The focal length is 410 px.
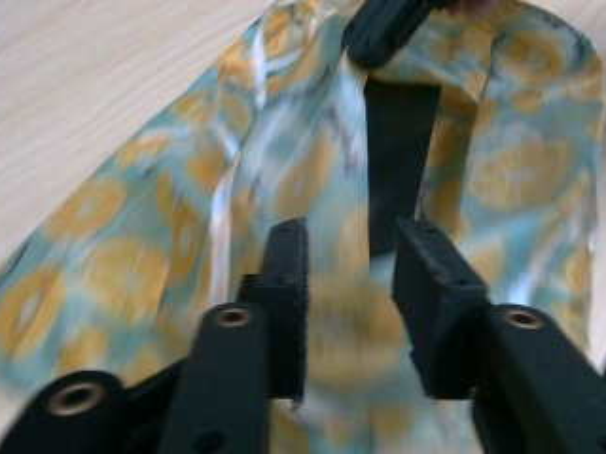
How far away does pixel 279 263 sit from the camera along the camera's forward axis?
0.088 m

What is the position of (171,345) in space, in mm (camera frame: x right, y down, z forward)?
(-69, 62, 217)

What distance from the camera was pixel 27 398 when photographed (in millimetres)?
214

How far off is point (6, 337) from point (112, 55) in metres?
0.241

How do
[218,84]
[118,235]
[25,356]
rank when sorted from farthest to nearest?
[218,84]
[118,235]
[25,356]

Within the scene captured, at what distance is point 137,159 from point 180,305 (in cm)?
10.4

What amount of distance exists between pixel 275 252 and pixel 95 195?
0.203 meters

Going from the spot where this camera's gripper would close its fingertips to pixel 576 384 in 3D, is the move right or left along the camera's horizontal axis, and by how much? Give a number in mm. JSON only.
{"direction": "right", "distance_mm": 23}

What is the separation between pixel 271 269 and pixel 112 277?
0.172m

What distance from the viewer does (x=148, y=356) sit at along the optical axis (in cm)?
21.2

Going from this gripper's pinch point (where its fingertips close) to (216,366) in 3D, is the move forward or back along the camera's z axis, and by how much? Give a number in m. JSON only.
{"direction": "back", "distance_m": 0.054}

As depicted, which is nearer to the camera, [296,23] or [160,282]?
[160,282]

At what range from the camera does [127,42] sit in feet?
1.163

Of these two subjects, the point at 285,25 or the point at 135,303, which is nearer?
the point at 135,303

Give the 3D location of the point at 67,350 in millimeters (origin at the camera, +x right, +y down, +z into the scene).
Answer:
(-115, 61, 203)

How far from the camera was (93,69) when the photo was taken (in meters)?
0.337

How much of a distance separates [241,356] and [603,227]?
0.299m

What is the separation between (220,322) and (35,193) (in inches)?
10.57

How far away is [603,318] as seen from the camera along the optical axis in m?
0.239

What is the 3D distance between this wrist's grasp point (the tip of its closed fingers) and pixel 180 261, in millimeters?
152

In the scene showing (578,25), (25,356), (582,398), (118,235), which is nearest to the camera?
(582,398)

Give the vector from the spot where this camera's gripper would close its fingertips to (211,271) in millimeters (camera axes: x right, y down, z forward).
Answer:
(-65, 18, 123)

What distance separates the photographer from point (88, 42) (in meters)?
0.353

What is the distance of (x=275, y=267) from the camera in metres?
0.086

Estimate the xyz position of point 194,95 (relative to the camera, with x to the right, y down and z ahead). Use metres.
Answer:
(-0.079, -0.096, 0.302)

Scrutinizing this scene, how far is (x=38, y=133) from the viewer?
303 mm
